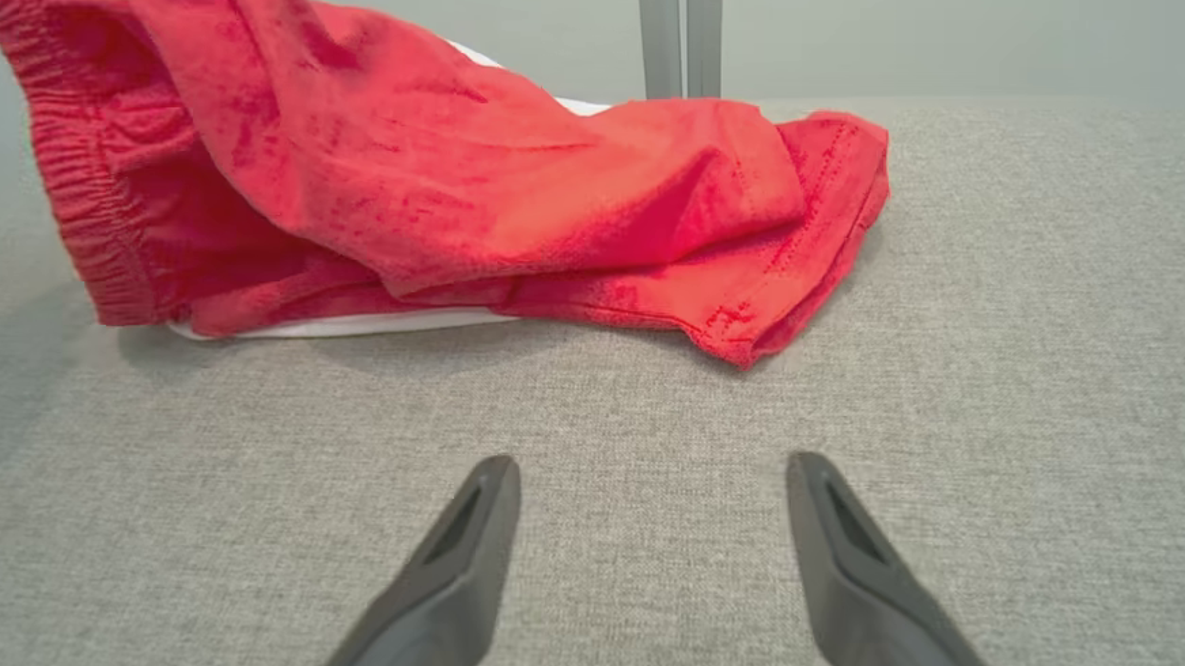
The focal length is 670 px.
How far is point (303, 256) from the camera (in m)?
0.22
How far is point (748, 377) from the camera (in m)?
0.20
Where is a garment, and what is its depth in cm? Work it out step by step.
Pixel: (438, 165)
Edges: (29, 126), (888, 170)
Size in the image = √((888 − 29)² + (170 − 126)²) = 860 px
Physical size ≈ 26.3 cm
Depth = focal length × physical size / size in the image = 670 × 26.3 / 860 = 20.5 cm
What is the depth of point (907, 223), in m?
0.26
